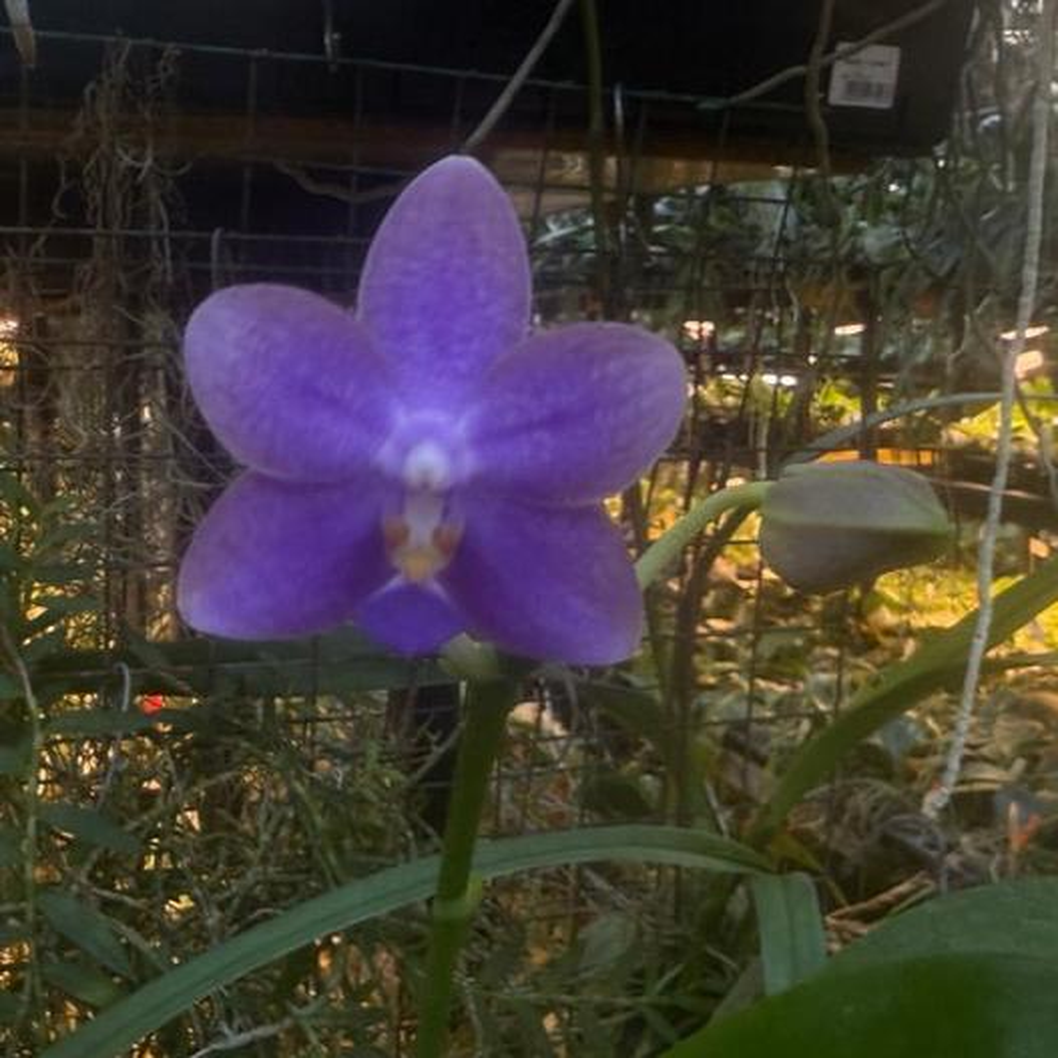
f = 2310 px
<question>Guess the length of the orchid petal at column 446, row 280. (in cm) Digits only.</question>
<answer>3.0</answer>
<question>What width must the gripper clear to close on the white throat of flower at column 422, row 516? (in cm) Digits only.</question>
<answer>0.9</answer>
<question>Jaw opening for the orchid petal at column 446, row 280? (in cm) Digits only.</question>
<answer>2.1</answer>
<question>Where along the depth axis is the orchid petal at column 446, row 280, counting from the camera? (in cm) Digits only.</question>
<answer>28.5</answer>
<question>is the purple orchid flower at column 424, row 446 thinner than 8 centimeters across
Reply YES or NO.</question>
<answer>YES</answer>
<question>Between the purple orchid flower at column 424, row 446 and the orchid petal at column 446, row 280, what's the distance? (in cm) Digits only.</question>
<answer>2.2</answer>
